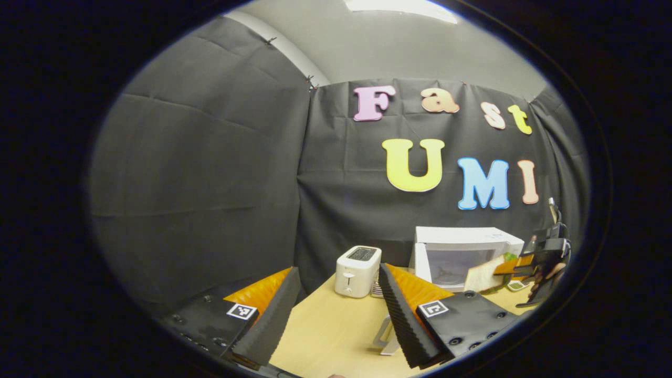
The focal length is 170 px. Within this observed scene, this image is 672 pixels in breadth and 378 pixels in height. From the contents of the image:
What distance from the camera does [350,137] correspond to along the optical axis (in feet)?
3.29

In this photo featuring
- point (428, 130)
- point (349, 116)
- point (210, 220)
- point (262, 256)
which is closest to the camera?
point (210, 220)

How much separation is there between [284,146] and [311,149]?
199mm

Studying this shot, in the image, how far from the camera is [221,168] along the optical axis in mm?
568

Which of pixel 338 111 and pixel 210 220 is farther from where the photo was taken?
pixel 338 111

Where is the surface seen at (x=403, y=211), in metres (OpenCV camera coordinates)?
(0.359, 0.118, 0.838)

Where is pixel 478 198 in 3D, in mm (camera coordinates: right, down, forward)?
(797, 38, 697)

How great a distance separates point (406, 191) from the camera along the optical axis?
0.84m

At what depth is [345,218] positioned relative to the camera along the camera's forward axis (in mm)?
928

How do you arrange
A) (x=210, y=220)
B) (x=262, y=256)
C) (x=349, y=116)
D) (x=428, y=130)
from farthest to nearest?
(x=349, y=116)
(x=428, y=130)
(x=262, y=256)
(x=210, y=220)

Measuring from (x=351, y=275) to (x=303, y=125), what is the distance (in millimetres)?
1038

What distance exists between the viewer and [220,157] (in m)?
0.56

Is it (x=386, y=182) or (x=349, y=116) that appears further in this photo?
(x=349, y=116)

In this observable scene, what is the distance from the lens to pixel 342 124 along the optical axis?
1.04m

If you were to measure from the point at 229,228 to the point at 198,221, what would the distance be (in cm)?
14.8

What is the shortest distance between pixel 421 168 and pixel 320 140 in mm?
650

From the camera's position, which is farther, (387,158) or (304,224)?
(304,224)

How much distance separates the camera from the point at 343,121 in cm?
104.4

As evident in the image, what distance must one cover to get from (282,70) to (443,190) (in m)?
1.33

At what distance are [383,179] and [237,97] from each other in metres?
0.91

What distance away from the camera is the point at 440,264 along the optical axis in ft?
1.50

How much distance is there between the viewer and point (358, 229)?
903 mm

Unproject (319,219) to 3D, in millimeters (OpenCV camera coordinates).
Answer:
(-99, 183, 988)
